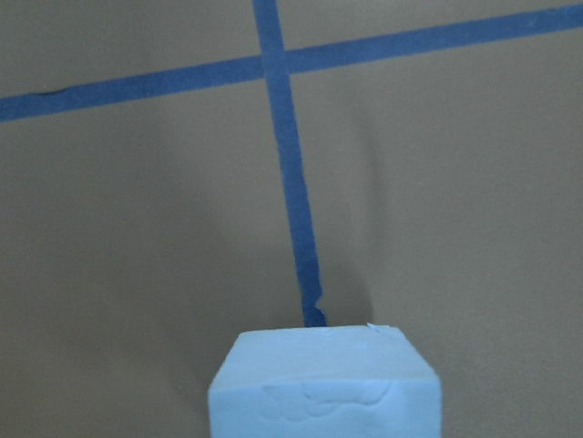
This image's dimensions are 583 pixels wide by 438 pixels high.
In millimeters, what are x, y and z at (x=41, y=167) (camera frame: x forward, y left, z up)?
(182, 108, 23)

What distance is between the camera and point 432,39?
0.176 meters

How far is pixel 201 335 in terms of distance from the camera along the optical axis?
0.185 meters

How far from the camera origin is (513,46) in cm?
17.6

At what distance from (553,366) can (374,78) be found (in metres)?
0.148

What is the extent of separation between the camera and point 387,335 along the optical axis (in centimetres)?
15.1

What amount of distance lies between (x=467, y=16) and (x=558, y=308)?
0.131 metres

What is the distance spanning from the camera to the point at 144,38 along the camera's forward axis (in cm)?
17.7

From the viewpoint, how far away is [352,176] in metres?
0.180

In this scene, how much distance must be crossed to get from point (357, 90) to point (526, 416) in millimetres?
162

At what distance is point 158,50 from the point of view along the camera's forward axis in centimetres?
17.8

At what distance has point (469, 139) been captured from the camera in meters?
0.179

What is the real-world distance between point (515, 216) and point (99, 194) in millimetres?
179

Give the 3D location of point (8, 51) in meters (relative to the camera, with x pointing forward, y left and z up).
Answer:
(0.179, 0.120, 0.072)

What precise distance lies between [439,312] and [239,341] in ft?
0.291

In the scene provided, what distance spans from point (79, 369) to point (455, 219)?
0.178 metres

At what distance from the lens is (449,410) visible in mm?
188

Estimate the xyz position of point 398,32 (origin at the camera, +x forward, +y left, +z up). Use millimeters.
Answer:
(176, -45, 78)
